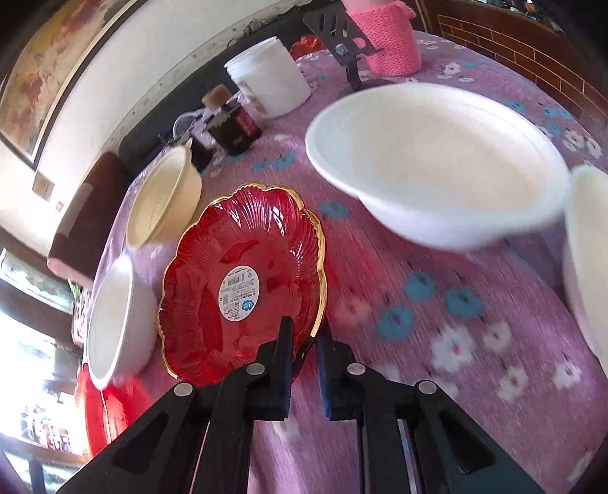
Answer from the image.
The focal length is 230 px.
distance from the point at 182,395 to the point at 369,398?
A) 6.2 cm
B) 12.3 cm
A
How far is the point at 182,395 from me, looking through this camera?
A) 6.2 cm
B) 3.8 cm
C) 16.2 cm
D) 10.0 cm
A
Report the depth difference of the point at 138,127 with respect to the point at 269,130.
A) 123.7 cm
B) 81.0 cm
B
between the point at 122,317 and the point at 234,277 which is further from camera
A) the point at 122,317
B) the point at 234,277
A
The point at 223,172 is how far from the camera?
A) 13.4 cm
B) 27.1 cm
B
